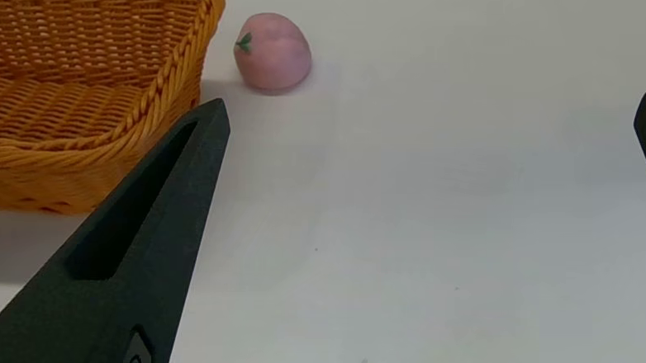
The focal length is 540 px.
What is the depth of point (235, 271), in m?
0.298
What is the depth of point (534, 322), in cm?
27.2
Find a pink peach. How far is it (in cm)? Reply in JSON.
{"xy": [272, 50], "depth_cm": 40.4}
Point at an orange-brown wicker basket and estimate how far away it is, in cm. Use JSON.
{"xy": [21, 82], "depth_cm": 43.2}
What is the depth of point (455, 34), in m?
0.489
